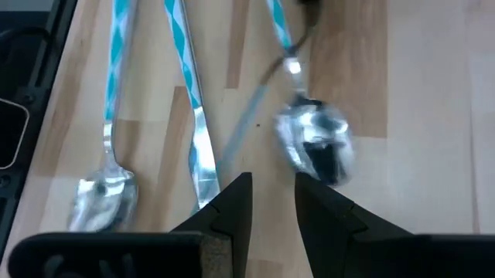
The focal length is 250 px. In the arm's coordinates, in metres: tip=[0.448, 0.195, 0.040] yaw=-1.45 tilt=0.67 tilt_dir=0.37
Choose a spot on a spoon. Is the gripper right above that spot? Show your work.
Spoon: at (313, 143)
Going straight down, the gripper lands at: (282, 190)
Gap right in the picture ≈ 0.018 m
Gap up in the picture ≈ 0.023 m
Picture right, in the arm's axes = (cos(yaw), sin(yaw)) = (cos(-1.45), sin(-1.45)) = (0.121, -0.993)
Picture up, in the arm's axes = (-sin(yaw), cos(yaw)) = (0.993, 0.121)
Move = gap right × picture right + gap up × picture up = 0.018 × (0.121, -0.993) + 0.023 × (0.993, 0.121) = (0.025, -0.015) m
Target = tip + move = (0.448, 0.195) + (0.025, -0.015) = (0.473, 0.180) m
Distance to move = √(0.025² + (-0.015)²) = 0.029 m
Lined up (within 0.02 m)? 0.029 ≥ 0.02, so no
